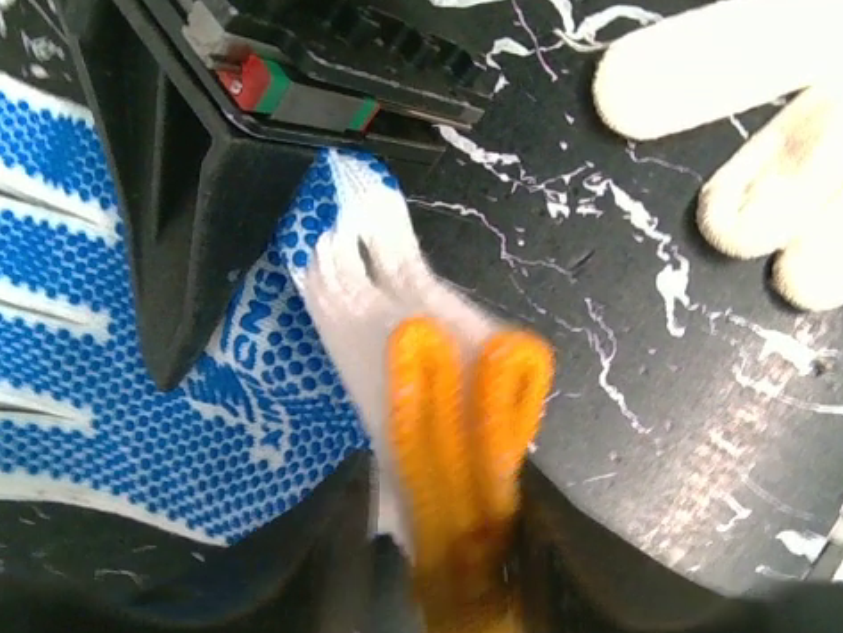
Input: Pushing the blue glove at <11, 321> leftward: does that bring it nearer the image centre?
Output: no
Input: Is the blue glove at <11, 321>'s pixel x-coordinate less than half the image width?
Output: yes
